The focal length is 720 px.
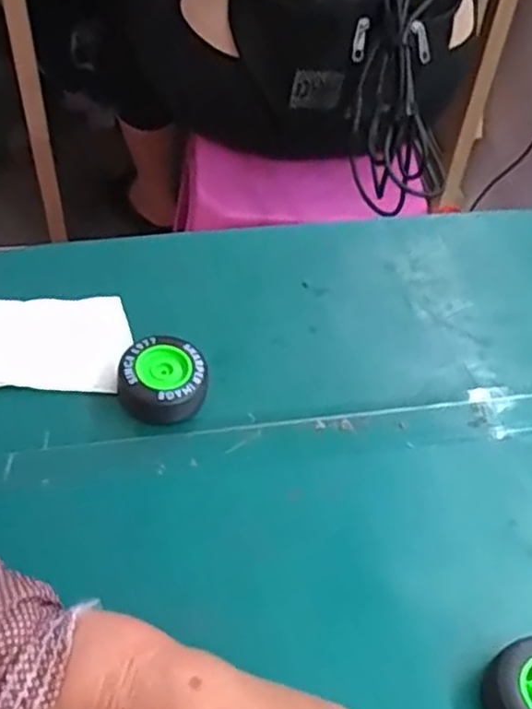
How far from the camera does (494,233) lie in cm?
53.4

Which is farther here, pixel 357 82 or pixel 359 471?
pixel 357 82

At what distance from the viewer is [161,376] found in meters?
0.394

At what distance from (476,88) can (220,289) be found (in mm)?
1157

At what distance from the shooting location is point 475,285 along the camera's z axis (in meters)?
0.500

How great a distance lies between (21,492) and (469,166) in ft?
4.415

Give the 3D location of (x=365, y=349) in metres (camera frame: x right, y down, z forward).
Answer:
(0.061, -0.001, 0.454)

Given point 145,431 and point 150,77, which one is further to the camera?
point 150,77

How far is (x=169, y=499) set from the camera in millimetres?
367

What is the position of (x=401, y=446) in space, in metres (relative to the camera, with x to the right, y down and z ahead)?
(0.076, 0.053, 0.409)

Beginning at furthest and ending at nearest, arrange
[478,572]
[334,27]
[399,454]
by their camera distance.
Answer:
1. [334,27]
2. [399,454]
3. [478,572]

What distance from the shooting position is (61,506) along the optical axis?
0.355 metres

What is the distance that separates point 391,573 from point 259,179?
0.697m

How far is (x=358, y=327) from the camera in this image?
46.5cm

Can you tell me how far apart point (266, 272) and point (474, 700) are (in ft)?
0.908

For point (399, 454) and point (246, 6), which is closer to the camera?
point (399, 454)

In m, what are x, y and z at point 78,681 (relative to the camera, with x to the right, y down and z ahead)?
(-0.067, 0.117, 0.242)

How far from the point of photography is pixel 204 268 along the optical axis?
0.465 metres

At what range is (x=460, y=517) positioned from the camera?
38.7 centimetres

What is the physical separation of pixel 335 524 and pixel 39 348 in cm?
19.4

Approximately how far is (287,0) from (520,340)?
49.2 centimetres

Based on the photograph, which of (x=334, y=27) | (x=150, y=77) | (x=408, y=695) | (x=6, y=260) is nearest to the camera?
(x=408, y=695)

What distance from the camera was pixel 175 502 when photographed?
1.203ft
